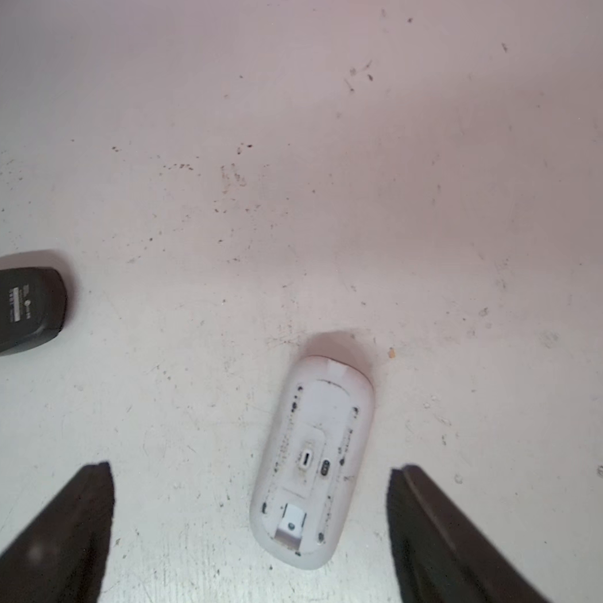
Is the slim white mouse found on the right side of the jaws from the camera's view?
Answer:
Yes
